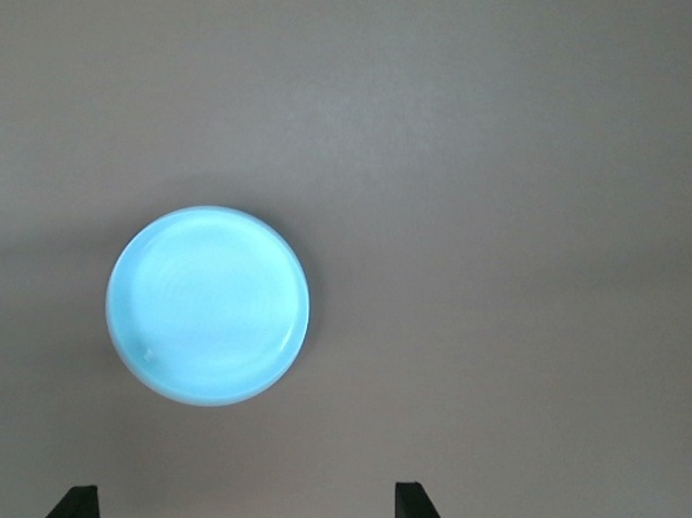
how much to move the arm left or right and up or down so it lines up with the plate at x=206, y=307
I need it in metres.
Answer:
left: 0.057 and up: 0.025
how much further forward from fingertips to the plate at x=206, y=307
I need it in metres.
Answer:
0.322
